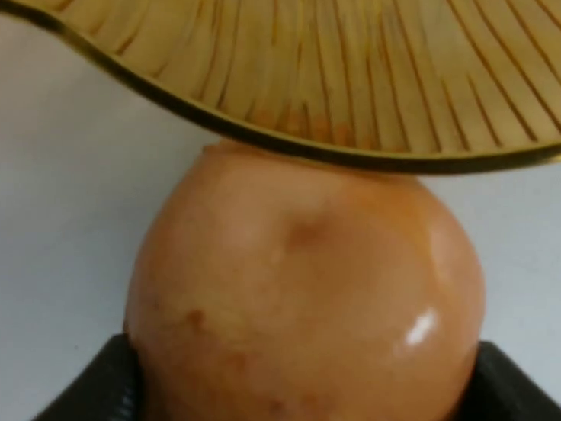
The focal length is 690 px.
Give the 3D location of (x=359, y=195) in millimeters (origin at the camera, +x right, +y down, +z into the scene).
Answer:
(11, -2, 96)

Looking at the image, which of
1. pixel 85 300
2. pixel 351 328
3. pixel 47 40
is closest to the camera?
pixel 351 328

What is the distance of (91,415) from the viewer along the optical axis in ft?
0.290

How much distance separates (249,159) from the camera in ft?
0.326

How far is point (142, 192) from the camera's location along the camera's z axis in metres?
0.144

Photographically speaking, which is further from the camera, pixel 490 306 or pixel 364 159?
pixel 490 306

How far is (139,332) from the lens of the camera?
0.097 meters

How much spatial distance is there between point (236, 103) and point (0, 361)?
102mm

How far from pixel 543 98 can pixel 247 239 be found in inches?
1.83

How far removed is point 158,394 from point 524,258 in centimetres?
8.2

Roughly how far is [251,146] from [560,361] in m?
0.091

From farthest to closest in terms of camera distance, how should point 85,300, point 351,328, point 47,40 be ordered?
1. point 85,300
2. point 47,40
3. point 351,328

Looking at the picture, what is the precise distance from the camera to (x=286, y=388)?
8.6 centimetres

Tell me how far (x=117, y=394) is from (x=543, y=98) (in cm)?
7.2

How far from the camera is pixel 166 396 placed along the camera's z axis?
0.305ft

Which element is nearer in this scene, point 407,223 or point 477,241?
point 407,223

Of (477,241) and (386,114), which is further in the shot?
(477,241)

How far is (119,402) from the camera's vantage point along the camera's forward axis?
0.303 feet

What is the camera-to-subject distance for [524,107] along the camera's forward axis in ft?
0.321

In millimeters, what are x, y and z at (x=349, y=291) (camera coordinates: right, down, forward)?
(9, 10, 88)

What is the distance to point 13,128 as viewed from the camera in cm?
14.1

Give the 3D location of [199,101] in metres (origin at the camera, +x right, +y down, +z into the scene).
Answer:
(-0.012, -0.016, 0.098)

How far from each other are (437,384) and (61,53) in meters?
0.093
